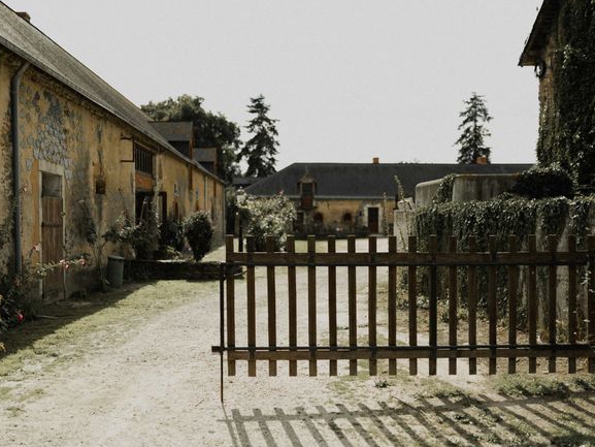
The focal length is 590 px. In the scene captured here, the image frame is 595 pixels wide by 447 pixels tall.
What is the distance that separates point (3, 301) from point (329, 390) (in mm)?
4942

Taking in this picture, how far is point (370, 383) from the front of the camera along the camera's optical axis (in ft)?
16.6

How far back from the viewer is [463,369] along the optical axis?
563cm

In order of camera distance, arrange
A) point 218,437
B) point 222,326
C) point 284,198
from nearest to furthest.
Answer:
point 218,437
point 222,326
point 284,198

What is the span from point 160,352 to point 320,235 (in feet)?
116

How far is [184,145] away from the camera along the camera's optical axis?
85.4 ft

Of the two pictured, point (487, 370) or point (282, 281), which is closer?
point (487, 370)

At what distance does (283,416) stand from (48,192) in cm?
757

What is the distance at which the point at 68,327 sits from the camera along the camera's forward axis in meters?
7.67

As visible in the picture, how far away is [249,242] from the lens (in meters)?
5.37

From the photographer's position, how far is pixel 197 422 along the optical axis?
414 centimetres

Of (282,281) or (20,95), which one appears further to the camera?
(282,281)

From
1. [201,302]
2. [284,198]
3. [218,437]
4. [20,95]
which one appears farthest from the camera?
[284,198]

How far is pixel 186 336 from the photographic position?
7306 mm

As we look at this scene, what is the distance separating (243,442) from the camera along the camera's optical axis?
376 centimetres

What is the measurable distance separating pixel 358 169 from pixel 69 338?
39806 millimetres

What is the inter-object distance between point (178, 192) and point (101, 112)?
31.6 ft

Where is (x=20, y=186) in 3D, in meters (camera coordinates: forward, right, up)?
(8.50, -4.02, 0.54)

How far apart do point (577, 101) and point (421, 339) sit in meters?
5.84

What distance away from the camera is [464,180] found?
391 inches

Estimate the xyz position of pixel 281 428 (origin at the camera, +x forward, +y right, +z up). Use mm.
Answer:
(4011, -113, -1403)

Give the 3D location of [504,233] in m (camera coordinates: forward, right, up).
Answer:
(7.50, 2.62, -0.13)
